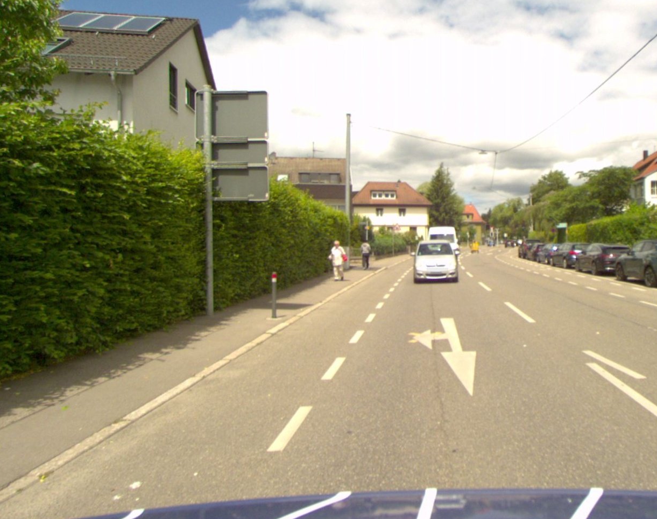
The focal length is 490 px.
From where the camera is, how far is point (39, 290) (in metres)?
5.92

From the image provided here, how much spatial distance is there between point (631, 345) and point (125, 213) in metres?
7.67

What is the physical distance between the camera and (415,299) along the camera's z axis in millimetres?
14007

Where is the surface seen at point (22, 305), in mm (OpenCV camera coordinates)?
(-3158, 479, 6157)

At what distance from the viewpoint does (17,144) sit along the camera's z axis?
5753mm

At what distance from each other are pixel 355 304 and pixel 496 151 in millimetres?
19404

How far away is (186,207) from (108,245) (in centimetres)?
219

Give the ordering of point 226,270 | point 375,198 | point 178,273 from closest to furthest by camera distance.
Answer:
point 178,273 → point 226,270 → point 375,198

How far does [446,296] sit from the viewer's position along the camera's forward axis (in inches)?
559

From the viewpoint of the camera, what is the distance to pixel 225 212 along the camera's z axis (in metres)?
11.5

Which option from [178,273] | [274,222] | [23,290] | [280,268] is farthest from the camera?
[280,268]

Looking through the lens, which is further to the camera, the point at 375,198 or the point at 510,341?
the point at 375,198

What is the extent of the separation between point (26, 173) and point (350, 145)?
24.4m

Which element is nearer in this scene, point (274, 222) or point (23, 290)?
point (23, 290)

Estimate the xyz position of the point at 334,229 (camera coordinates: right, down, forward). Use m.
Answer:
(0.56, -1.44, 23.60)

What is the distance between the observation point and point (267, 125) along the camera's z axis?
10.3 meters

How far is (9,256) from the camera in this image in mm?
5757

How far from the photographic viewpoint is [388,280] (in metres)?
20.8

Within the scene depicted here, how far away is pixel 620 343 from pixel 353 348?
4.23m

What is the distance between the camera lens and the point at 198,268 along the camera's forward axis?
1047 centimetres

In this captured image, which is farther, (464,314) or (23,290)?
(464,314)

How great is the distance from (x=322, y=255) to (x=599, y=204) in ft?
92.2

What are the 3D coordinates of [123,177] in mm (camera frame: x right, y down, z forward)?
(-2679, -1142, 7504)
